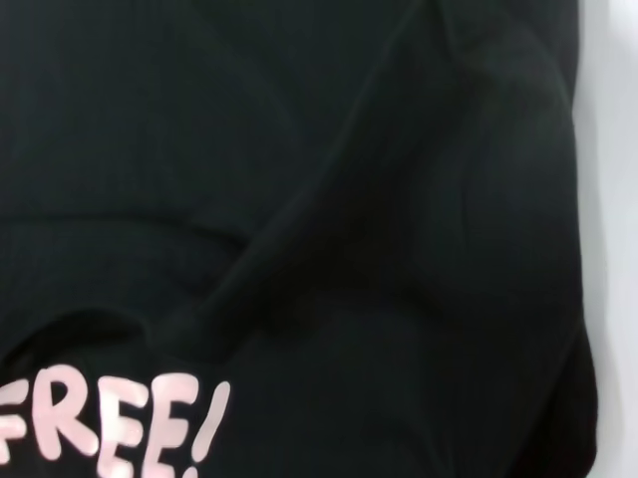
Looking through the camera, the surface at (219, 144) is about 32.0 cm away.
